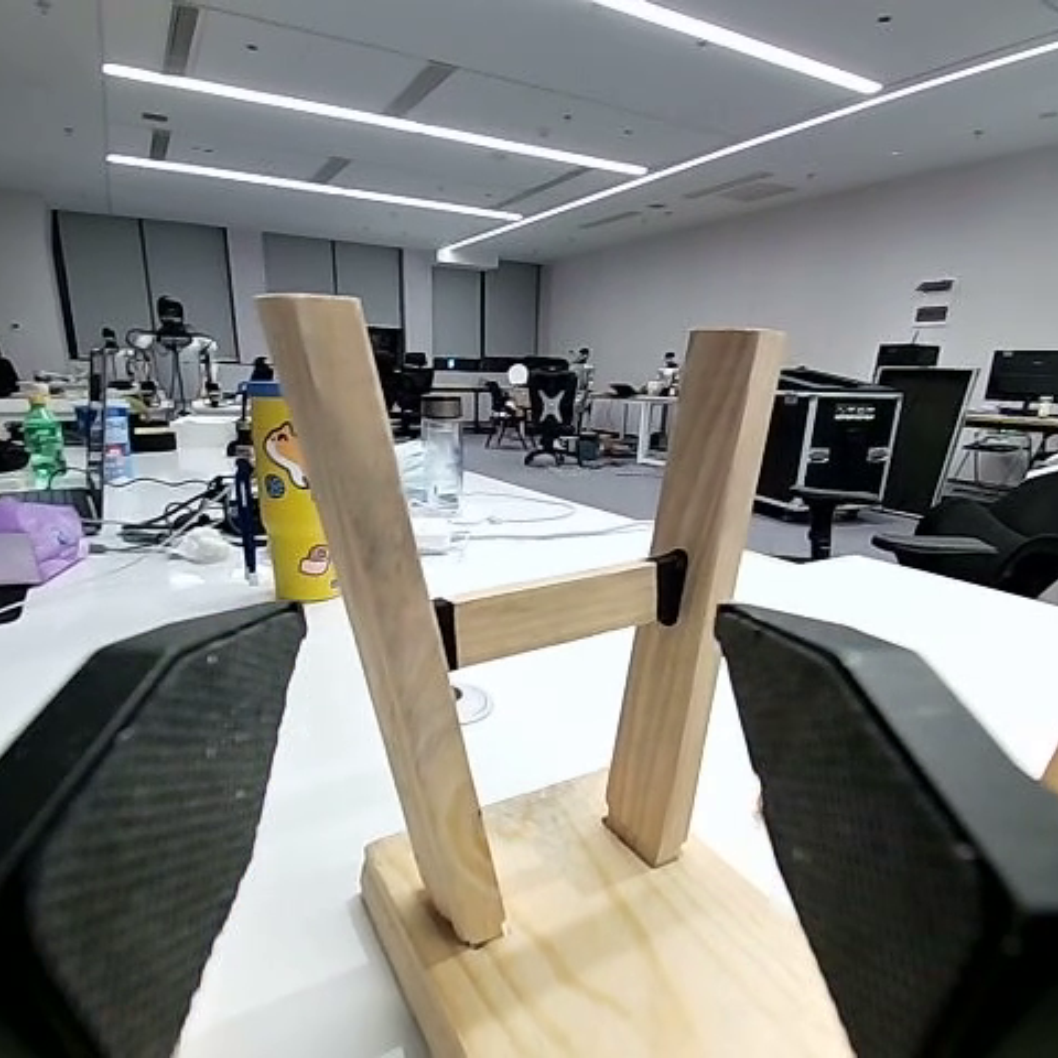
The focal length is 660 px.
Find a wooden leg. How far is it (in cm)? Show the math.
Location: (735, 364)
Endpoints: (636, 852), (740, 331)
Span in pixels = √((740 - 636)² + (852 - 331)²) = 531 px
Real span ≈ 21.5 cm
Distance from the camera = focal length · real span / span in pixels = 660 · 21.5 / 531 = 26.7 cm
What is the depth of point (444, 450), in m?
1.03
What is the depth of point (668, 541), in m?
0.28
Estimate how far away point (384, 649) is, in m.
0.20
